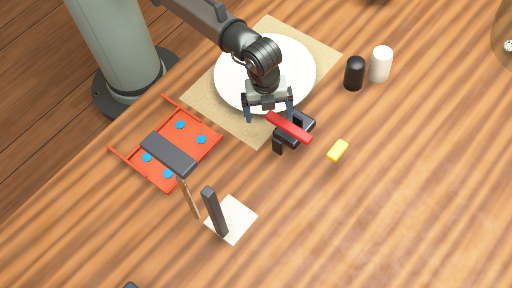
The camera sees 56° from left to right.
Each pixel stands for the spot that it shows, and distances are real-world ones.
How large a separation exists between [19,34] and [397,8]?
7.057ft

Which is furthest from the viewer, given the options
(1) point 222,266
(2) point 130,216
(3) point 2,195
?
(3) point 2,195

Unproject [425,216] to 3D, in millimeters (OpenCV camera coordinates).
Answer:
(411, 176, 1165)

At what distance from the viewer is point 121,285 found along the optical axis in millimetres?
1135

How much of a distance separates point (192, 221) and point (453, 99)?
784 mm

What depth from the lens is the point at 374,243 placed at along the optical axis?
114.1cm

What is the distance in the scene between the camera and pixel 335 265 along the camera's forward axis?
3.679ft

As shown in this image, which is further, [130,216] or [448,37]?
[448,37]

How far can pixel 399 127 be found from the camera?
1297 mm

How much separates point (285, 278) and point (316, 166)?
0.30 metres

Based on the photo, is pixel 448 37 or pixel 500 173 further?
pixel 448 37

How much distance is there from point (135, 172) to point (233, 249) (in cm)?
34.7

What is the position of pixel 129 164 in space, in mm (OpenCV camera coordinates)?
(-337, 55, 1281)

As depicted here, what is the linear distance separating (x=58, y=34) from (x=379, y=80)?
2.01 metres

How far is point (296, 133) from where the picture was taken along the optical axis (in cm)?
120.9

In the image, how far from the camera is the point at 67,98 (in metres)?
2.45

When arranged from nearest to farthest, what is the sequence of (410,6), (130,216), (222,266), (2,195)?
(222,266) < (130,216) < (410,6) < (2,195)

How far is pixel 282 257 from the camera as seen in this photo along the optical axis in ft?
3.74

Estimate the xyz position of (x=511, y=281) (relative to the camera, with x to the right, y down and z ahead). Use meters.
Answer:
(0.571, 0.307, 1.074)

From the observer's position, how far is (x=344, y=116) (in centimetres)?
132.8

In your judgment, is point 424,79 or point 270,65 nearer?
point 270,65

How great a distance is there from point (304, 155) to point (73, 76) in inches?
66.85

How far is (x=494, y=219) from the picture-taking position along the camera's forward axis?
1.15 m
